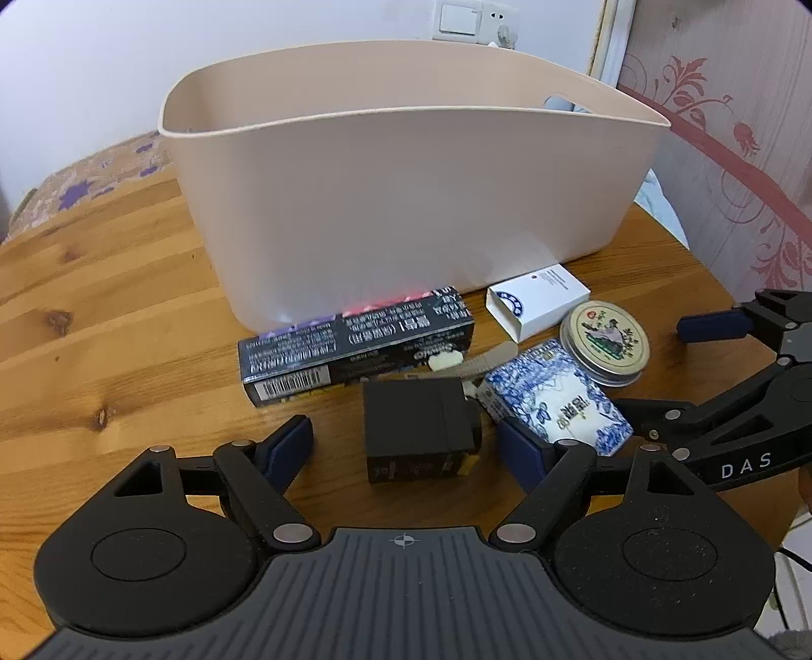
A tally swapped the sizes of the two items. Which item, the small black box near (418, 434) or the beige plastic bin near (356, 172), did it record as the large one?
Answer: The small black box
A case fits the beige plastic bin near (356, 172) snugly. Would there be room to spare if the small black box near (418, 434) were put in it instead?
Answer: Yes
